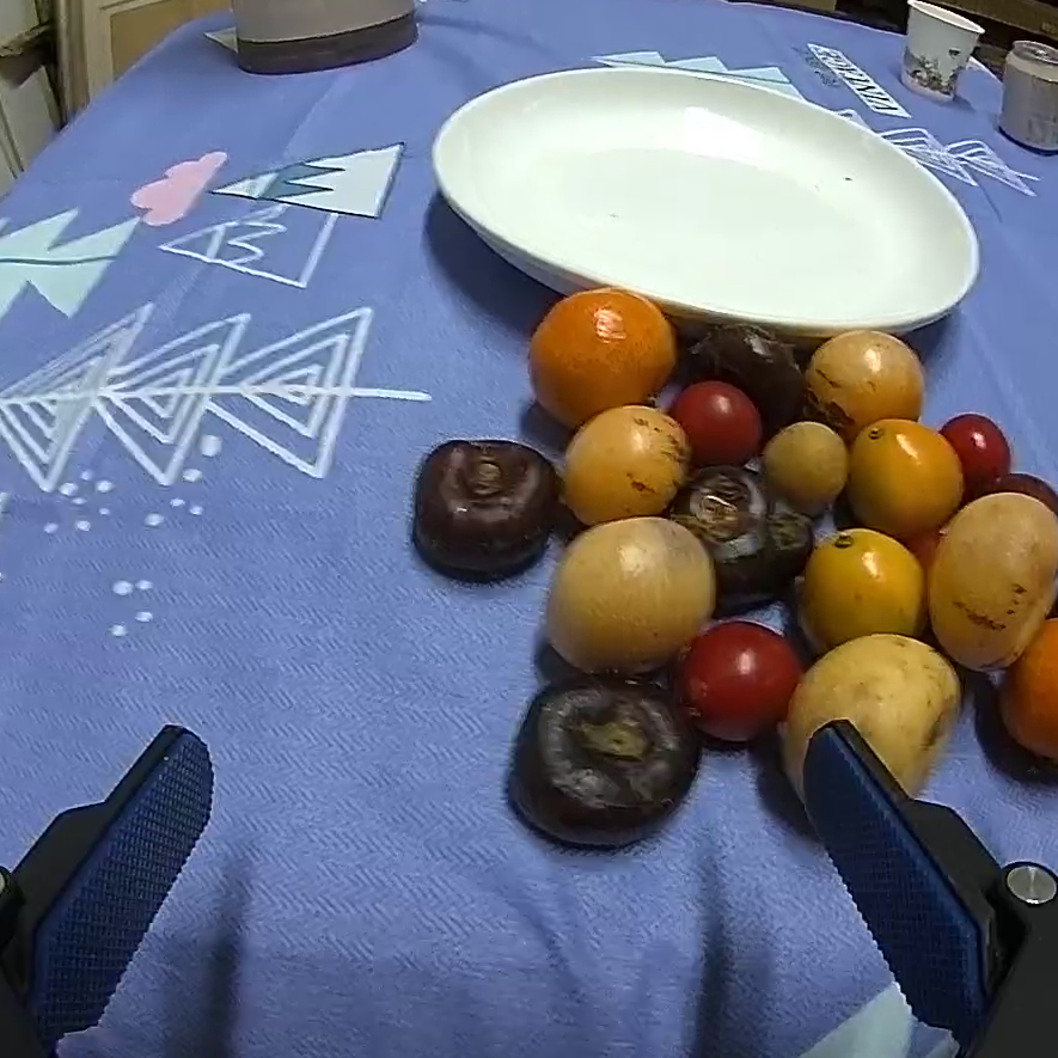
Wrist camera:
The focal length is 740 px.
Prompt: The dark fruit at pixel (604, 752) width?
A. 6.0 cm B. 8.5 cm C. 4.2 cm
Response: C

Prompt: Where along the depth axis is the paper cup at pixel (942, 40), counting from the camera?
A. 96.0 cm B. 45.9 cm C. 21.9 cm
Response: B

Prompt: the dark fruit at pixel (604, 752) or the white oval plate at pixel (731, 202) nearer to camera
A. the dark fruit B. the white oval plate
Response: A

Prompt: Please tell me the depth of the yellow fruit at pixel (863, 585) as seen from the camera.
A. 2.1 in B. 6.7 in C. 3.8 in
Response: B

